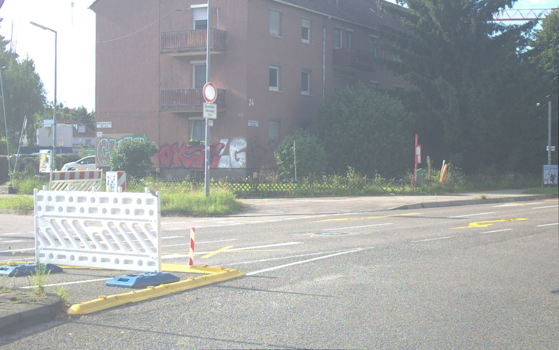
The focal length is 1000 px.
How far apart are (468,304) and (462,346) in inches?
101

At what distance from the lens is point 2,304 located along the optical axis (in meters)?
8.99

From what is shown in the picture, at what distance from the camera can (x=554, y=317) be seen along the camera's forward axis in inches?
391

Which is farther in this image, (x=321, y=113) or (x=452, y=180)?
(x=321, y=113)

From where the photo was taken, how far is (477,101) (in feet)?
170

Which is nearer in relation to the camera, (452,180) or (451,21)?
(452,180)

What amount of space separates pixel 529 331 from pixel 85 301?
448cm

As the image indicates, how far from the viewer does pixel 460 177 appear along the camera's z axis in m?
42.5

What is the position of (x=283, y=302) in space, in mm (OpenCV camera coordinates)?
(60, 1384, 10628)

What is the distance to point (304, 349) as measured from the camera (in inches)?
314

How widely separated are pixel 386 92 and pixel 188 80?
10.1 metres

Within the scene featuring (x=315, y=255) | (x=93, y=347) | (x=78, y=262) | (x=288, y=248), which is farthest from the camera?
(x=288, y=248)

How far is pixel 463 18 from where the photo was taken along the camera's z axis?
53422 mm

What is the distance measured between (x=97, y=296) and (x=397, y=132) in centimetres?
3970

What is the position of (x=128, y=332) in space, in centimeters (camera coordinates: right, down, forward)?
(-127, 136, 851)

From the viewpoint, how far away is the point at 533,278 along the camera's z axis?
13.3 m

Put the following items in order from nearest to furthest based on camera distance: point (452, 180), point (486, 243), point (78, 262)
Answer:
point (78, 262) → point (486, 243) → point (452, 180)

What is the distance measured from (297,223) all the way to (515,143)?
30682mm

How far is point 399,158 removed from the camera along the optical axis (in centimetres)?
4929

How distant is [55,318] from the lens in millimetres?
8928

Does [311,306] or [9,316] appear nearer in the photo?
[9,316]

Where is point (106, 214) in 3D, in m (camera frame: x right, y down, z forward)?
(-2.14, 0.53, 12.47)

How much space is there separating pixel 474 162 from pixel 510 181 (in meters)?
5.60
